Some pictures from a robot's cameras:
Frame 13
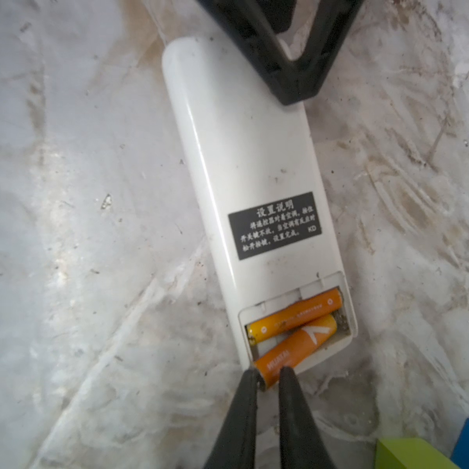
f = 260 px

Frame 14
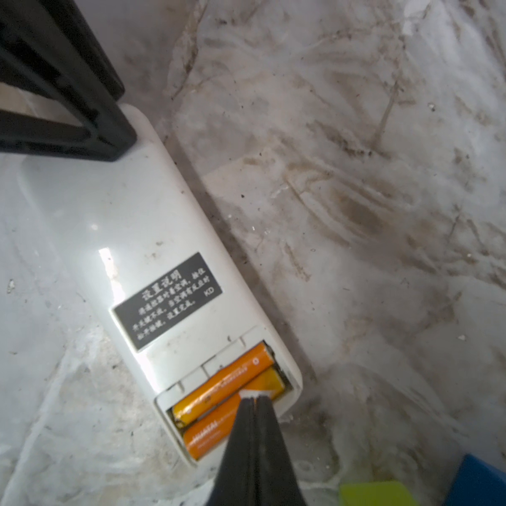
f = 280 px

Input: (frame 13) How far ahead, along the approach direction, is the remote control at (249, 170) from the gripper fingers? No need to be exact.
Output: Roughly 4 cm
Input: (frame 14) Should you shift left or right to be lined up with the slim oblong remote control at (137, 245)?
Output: Left
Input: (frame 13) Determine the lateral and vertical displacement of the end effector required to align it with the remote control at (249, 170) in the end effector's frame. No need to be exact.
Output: Left by 1 cm / up by 6 cm
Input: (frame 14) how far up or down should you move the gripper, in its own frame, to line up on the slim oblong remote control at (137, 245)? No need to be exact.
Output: Up by 4 cm
